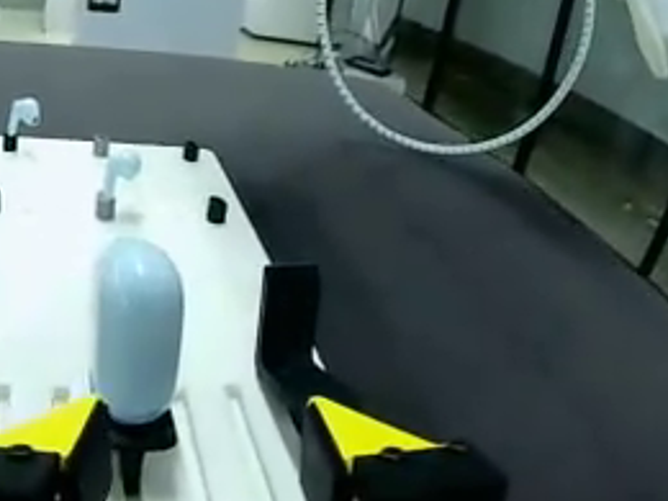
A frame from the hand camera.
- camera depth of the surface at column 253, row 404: 0.18m
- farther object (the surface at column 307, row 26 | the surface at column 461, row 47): the surface at column 307, row 26
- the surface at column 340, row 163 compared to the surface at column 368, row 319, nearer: the surface at column 368, row 319
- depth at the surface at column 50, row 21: 3.18m
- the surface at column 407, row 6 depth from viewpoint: 3.68m
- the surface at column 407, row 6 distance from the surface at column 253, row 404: 3.98m
